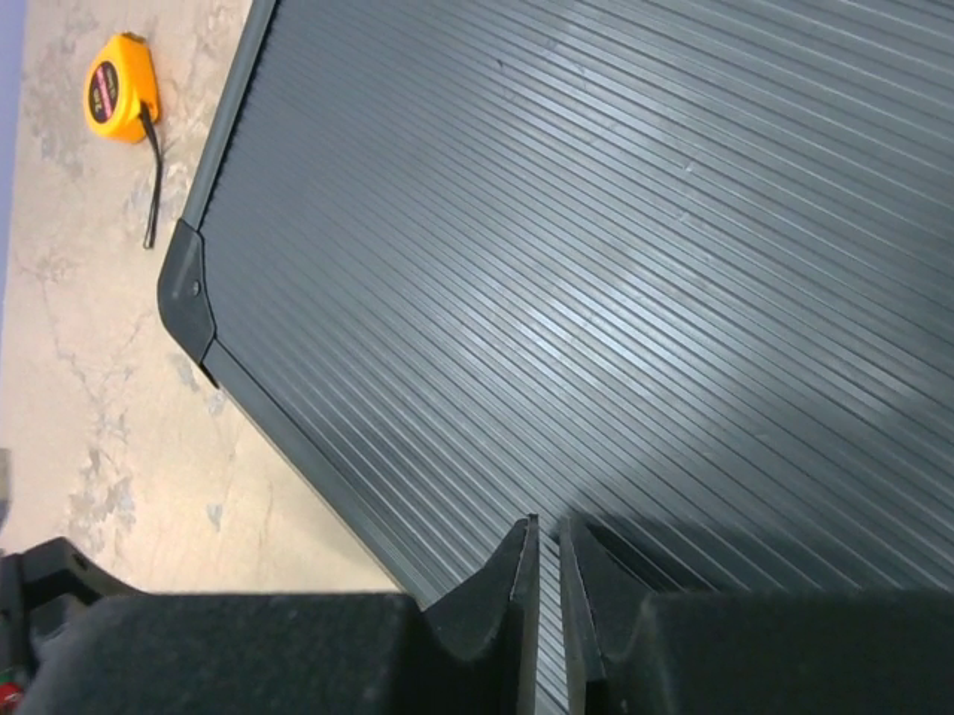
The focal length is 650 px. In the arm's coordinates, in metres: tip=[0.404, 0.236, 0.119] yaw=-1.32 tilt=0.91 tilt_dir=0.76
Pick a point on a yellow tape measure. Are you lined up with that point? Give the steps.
Yellow tape measure: pixel (119, 100)
Where the gripper would land if lowered vertically: (569, 517)
Error right in the picture ≈ -0.372 m
Error up in the picture ≈ 0.213 m
Picture right, in the arm's axes = (cos(yaw), sin(yaw)) = (cos(-1.32), sin(-1.32)) = (0.248, -0.969)
Picture up, in the arm's axes = (-sin(yaw), cos(yaw)) = (0.969, 0.248)
Move = error right × picture right + error up × picture up = -0.372 × (0.248, -0.969) + 0.213 × (0.969, 0.248) = (0.114, 0.413) m
Goal = tip + move = (0.404, 0.236) + (0.114, 0.413) = (0.518, 0.649) m
Distance to move = √(0.114² + 0.413²) = 0.428 m
Lined up (within 0.02 m)? 0.428 ≥ 0.02, so no
